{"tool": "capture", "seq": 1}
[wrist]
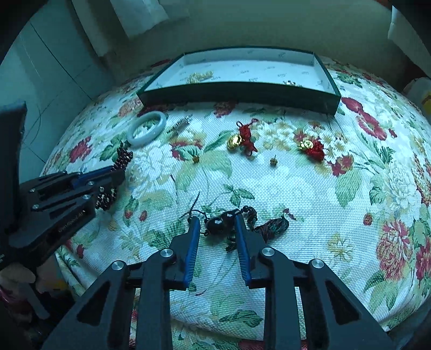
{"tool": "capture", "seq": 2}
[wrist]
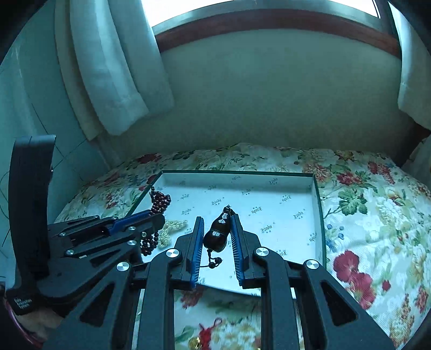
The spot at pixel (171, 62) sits 410 mm from the camera.
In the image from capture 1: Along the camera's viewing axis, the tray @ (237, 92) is 207 mm out.
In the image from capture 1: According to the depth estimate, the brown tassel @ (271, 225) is 124 mm from the camera.
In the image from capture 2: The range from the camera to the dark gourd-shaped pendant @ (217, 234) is 113 mm.
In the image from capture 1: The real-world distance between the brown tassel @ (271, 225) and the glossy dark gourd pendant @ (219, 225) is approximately 42 mm.
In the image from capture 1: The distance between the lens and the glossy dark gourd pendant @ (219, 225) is 127 mm.
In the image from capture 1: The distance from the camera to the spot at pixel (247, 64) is 295 mm.
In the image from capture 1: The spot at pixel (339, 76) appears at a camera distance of 236 mm.
